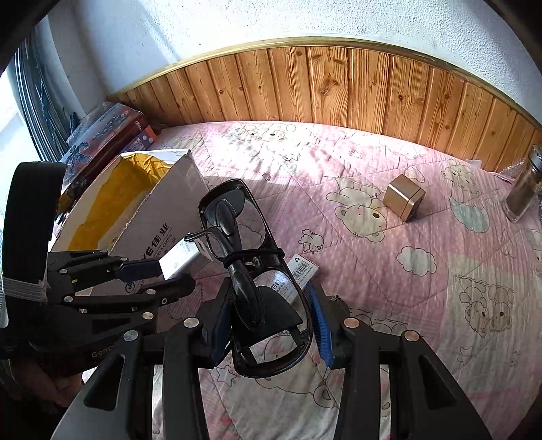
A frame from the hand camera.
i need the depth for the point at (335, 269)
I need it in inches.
approximately 10.2 in
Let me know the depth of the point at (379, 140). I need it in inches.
approximately 15.8 in
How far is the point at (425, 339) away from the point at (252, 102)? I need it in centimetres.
approximately 62.5 cm
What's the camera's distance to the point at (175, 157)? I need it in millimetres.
approximately 287 mm
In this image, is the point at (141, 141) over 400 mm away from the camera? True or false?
true
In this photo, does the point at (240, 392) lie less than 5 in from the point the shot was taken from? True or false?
false
